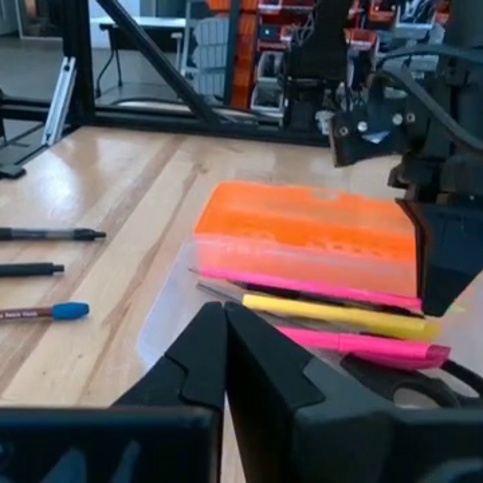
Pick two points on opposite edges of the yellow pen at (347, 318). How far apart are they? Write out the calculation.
Physical size: about 13.1 cm
Edges: (241, 301), (439, 333)
Size in pixels = sqrt((439 - 241)^2 + (333 - 301)^2) = 201 px
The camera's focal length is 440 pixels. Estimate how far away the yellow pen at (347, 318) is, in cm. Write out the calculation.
Distance = focal length * physical size / size in pixels = 440 * 13.1 / 201 = 28.7 cm
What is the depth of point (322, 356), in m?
0.275
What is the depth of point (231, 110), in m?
0.731
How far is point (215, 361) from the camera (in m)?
0.073
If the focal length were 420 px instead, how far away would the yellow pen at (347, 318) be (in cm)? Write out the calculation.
Distance = focal length * physical size / size in pixels = 420 * 13.1 / 201 = 27.4 cm
